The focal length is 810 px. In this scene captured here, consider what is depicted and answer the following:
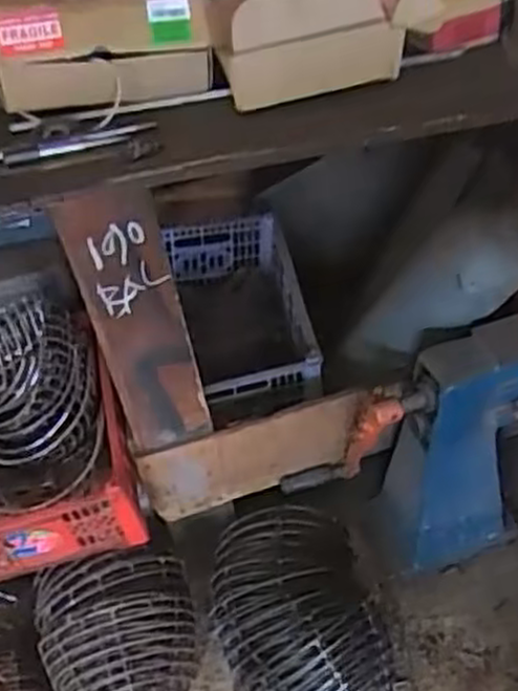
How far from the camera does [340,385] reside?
1.38 metres

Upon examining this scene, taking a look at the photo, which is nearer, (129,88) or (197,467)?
(129,88)

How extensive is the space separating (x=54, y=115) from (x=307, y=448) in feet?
2.10

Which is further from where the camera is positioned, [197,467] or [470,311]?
[197,467]

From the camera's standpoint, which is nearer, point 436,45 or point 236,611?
point 436,45

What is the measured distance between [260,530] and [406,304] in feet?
1.50

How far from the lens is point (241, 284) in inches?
65.82

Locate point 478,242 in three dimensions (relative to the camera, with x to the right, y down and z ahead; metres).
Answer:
(0.307, -0.143, 1.123)

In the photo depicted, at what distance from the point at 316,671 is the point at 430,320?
549mm

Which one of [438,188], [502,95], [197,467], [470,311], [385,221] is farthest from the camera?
[385,221]

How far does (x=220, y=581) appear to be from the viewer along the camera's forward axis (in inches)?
52.17

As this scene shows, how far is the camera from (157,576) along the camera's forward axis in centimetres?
130.9

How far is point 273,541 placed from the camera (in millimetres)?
1329

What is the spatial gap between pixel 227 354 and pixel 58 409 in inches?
15.35

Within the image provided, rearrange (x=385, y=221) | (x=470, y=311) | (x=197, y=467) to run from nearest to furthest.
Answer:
(x=470, y=311) < (x=197, y=467) < (x=385, y=221)

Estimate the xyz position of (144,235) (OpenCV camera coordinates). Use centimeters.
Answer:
(-14.3, -13.7, 103.6)

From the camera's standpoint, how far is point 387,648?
1195 millimetres

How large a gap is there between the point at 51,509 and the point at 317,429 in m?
0.43

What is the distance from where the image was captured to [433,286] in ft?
3.85

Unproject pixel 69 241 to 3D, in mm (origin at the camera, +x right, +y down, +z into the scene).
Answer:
(-241, -132, 1065)

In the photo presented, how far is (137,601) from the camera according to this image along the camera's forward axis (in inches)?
49.68

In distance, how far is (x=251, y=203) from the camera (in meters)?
1.80

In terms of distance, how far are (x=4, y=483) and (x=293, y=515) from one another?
483 millimetres
